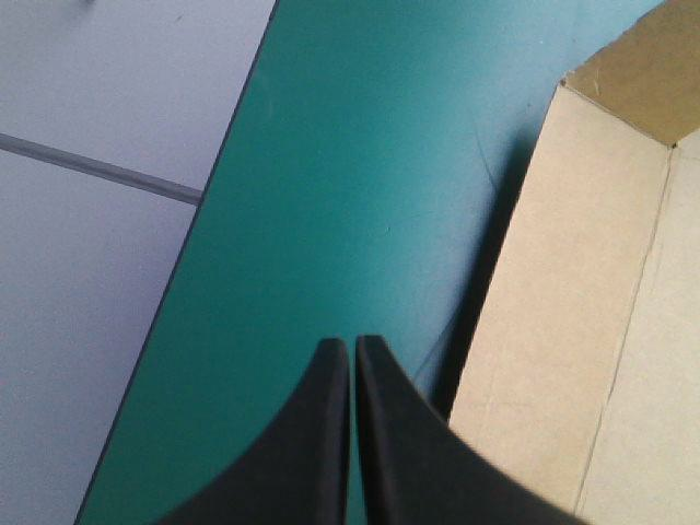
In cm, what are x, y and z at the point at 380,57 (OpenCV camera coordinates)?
(2.2, -11.3, 34.5)

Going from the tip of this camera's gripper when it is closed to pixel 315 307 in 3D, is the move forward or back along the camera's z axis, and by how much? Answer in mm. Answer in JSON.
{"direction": "forward", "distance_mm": 208}

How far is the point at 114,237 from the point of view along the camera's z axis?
33.9 centimetres

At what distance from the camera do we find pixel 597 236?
32.4cm

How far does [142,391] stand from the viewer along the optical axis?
323mm

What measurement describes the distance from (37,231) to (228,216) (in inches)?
4.72

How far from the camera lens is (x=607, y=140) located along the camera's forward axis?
321mm

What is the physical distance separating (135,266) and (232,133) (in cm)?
10.2

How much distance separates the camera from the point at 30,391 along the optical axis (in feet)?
1.081

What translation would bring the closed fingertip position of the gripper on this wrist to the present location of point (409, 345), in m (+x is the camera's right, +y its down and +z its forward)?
(0.037, 0.034, 0.204)

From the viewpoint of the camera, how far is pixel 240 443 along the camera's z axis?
1.050 feet

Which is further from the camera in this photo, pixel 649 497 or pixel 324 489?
pixel 649 497

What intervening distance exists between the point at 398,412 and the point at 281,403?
253mm

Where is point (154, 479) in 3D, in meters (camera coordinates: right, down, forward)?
(-0.111, 0.143, 0.318)

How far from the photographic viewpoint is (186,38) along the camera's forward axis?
13.88 inches

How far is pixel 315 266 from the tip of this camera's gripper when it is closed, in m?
0.212

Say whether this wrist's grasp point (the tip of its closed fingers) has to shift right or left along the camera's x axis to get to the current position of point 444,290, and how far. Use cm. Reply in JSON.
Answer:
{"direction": "right", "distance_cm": 5.8}

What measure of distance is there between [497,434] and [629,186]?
0.547ft

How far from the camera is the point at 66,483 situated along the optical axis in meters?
0.322

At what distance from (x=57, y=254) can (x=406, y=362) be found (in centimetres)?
22.5

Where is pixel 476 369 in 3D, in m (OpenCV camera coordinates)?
(0.074, 0.076, 0.309)

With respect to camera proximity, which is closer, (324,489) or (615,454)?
(324,489)

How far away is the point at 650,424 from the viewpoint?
0.314 meters

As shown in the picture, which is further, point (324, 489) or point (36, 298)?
point (36, 298)

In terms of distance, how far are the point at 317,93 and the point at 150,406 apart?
216 millimetres
